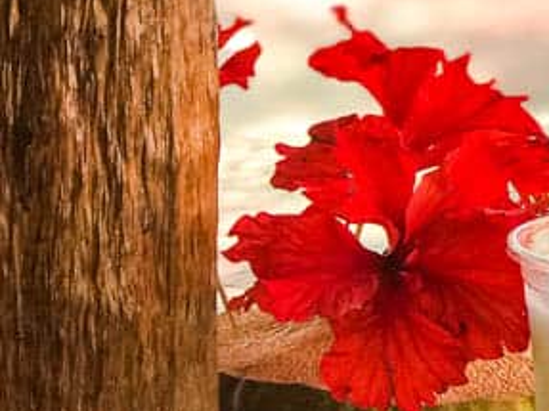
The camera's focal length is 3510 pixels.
<question>Set the gripper width for the red hibiscus flower @ <419, 216>: how wide is it? No need to be exact.</question>
<answer>9 cm.</answer>
